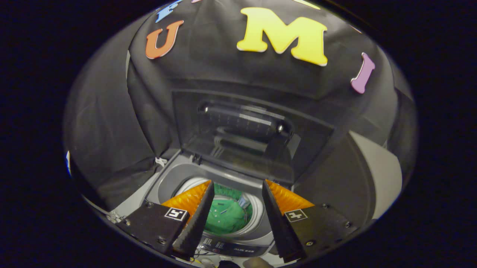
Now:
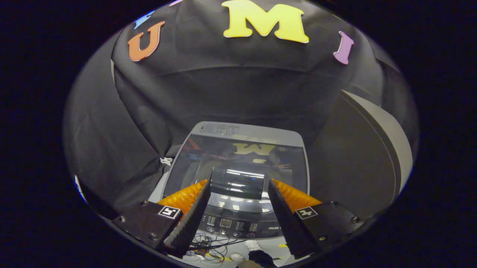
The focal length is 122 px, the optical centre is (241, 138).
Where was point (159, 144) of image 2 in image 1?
[157, 144]
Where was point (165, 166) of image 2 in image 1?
[159, 166]
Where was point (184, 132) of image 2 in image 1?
[183, 138]
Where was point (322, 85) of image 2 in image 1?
[331, 115]
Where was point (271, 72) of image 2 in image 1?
[279, 95]
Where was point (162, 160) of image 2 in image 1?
[157, 160]
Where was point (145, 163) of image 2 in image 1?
[140, 159]
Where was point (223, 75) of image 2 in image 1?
[230, 90]
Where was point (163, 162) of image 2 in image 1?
[157, 161]
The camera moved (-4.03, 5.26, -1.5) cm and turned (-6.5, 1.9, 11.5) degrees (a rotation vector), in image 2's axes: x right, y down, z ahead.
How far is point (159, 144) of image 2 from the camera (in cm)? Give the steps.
Match in image 1: (157, 144)
Lens distortion: too large to triangulate
Depth: about 92.2 cm
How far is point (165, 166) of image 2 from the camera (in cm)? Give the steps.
Match in image 1: (159, 166)
Lens distortion: too large to triangulate
Depth: about 104.9 cm
